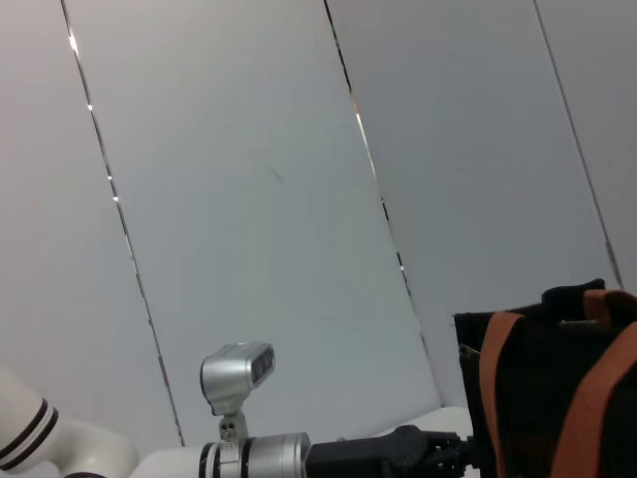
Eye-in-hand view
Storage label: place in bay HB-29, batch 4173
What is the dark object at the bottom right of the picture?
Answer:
It is a black fabric bag with orange straps.
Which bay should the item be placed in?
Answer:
Bay HB-29.
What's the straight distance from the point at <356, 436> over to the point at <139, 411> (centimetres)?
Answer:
about 32.2 cm
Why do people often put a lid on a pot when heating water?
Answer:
A lid keeps the heat in, so the water boils sooner.
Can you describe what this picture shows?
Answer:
A white and silver robot arm with a camera mounted on it and a black gripper reaches toward a black bag with orange straps, in front of pale wall panels.
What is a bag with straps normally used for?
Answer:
Carrying things.
